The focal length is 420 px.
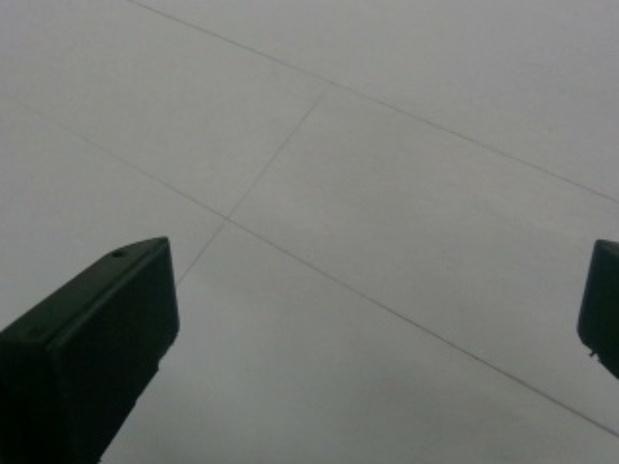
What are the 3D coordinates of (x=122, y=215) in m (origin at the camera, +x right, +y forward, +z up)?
(-0.088, 0.206, 0.008)

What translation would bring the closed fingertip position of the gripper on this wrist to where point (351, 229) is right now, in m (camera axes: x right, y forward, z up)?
(0.002, 0.077, 0.008)

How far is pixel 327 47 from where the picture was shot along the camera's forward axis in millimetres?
235

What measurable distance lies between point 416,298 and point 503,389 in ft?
0.153

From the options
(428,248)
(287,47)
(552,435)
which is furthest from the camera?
(287,47)

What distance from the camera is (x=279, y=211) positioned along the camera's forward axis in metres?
0.196

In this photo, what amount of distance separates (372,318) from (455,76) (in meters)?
0.136

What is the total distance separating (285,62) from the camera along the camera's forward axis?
0.234 meters

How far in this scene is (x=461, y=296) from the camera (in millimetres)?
170

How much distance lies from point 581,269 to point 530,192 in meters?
0.040

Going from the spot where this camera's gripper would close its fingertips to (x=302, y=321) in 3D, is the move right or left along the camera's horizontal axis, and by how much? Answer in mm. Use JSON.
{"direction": "left", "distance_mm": 19}

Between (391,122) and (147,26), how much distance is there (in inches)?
6.40

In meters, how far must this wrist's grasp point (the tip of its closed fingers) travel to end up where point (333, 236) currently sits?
0.077

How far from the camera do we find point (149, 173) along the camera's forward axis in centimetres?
21.4

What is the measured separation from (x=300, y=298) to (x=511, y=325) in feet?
0.283

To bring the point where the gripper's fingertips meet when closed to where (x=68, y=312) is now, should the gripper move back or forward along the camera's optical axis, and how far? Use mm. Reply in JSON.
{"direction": "back", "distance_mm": 49}

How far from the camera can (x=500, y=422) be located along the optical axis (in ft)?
0.491

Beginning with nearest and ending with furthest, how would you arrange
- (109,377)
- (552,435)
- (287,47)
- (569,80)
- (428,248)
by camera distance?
1. (109,377)
2. (552,435)
3. (428,248)
4. (569,80)
5. (287,47)

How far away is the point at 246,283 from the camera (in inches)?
7.25

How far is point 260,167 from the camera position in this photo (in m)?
0.208

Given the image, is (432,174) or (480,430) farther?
(432,174)

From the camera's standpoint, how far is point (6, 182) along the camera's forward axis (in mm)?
223

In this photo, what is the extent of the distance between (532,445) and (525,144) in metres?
0.131

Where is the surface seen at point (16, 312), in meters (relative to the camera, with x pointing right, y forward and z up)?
(-0.128, 0.193, -0.035)

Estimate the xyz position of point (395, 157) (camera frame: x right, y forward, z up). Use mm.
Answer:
(42, 201, 36)

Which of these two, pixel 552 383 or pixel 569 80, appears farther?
pixel 569 80

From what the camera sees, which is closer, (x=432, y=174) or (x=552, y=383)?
(x=552, y=383)
